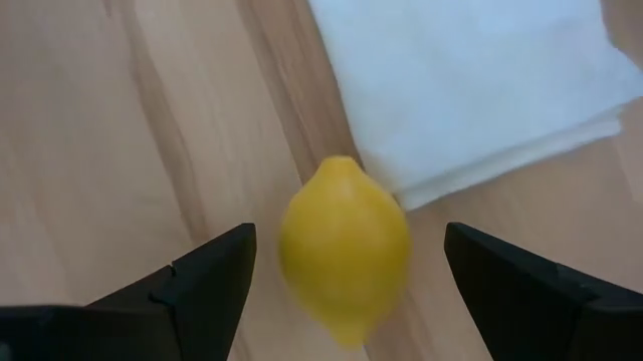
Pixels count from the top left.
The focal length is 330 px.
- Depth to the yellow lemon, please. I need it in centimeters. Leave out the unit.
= 10.5
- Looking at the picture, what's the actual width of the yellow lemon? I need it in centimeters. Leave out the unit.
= 5.0
